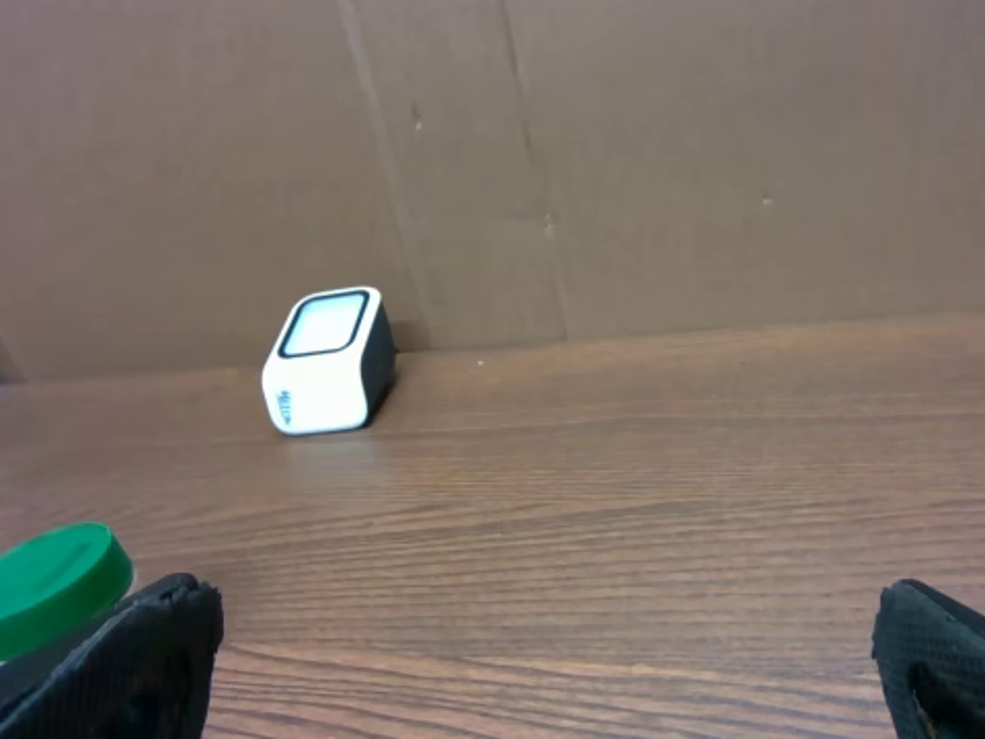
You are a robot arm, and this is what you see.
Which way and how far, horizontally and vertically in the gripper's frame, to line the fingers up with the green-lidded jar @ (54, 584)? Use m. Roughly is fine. left 0.23 metres / down 0.14 metres
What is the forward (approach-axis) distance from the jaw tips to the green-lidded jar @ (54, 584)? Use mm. 156 millimetres
